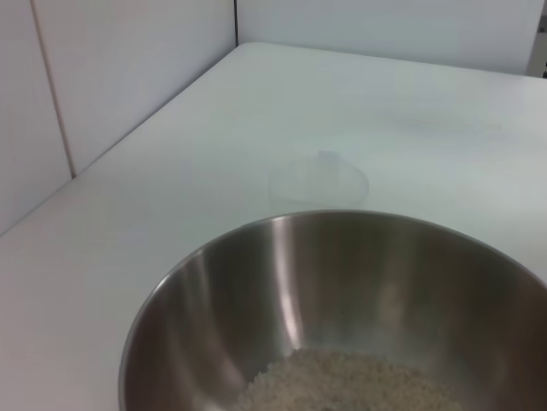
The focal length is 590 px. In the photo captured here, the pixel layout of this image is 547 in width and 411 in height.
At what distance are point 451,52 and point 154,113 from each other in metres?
0.389

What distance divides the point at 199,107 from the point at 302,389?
0.408 meters

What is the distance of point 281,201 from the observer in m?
0.531

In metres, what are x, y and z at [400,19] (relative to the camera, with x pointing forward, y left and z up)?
(0.768, -0.163, 0.239)

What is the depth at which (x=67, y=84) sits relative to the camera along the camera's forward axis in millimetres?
524

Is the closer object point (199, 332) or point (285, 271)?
point (199, 332)

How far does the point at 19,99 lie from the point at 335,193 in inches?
10.97

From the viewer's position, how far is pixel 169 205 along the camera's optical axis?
0.526 m

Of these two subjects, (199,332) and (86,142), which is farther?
(86,142)

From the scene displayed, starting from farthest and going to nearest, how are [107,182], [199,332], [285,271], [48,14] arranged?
[107,182], [48,14], [285,271], [199,332]

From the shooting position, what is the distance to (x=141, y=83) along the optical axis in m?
0.639

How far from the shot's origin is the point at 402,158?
1.933ft

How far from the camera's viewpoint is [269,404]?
1.152ft

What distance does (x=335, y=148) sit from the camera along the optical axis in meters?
0.607

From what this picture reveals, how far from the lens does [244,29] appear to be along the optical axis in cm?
84.9

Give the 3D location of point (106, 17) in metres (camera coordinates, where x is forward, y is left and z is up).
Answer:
(0.557, 0.157, 0.176)

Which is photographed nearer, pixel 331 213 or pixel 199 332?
pixel 199 332

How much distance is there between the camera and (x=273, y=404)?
351 millimetres

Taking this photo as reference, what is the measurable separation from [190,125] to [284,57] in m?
0.219

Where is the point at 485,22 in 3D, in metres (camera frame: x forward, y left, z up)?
(0.736, -0.260, 0.224)

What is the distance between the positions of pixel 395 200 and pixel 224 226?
15.6 cm

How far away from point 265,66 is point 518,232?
41.5 centimetres

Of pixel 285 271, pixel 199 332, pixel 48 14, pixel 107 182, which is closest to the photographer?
pixel 199 332
